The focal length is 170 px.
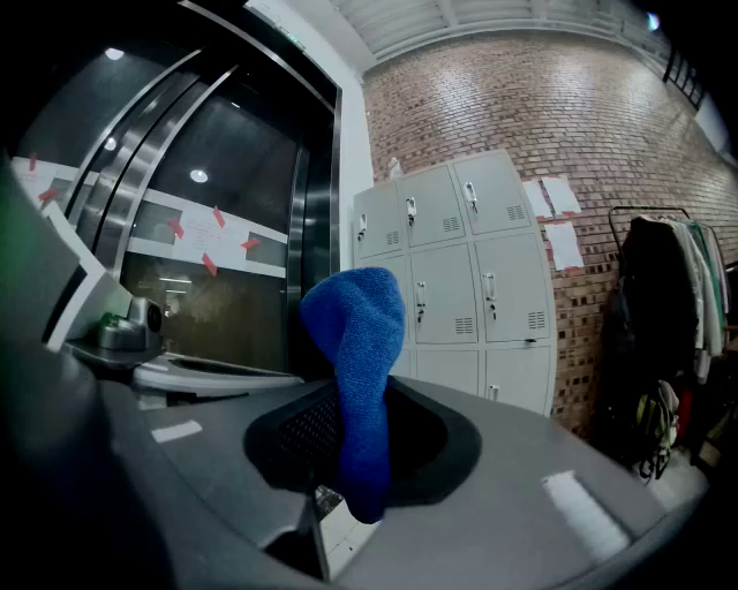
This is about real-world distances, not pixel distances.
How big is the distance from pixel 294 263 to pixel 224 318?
1.493 feet

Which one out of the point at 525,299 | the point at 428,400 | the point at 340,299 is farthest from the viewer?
the point at 525,299

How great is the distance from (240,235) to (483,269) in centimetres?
106.6

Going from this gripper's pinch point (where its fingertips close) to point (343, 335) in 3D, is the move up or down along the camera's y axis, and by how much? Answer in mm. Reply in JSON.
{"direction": "up", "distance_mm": 30}

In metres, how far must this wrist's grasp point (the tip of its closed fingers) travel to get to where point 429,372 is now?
0.694

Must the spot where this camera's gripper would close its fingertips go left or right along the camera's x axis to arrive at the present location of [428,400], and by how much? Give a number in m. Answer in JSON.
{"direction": "right", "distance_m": 0.033}

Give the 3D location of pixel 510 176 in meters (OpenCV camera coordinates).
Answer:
(0.647, -0.531, 0.576)

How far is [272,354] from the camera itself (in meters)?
0.735

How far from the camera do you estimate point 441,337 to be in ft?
2.229

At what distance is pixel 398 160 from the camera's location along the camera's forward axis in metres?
0.938

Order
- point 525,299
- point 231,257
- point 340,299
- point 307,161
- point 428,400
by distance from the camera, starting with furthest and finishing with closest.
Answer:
point 307,161, point 231,257, point 525,299, point 340,299, point 428,400

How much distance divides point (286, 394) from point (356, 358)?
3.8cm

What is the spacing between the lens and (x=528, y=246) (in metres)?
0.530

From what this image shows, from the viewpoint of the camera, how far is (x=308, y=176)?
3.474 ft

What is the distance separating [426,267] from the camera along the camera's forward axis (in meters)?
0.754

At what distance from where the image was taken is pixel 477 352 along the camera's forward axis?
594 millimetres

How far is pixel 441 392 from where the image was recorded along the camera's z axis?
0.245ft

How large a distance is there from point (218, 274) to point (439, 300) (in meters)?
0.925

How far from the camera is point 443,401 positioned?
6.6 centimetres

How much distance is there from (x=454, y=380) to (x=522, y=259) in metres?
0.552

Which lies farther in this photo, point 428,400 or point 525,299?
point 525,299

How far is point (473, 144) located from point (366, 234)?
129.0 cm

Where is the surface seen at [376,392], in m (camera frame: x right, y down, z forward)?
(0.004, 0.051, 0.081)

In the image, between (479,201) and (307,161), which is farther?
(307,161)

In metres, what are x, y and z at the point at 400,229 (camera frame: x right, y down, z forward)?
(0.162, -0.320, 0.847)

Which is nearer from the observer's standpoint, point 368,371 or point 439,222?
point 368,371

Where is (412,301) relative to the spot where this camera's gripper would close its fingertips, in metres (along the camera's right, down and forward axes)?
(0.202, -0.014, 0.662)
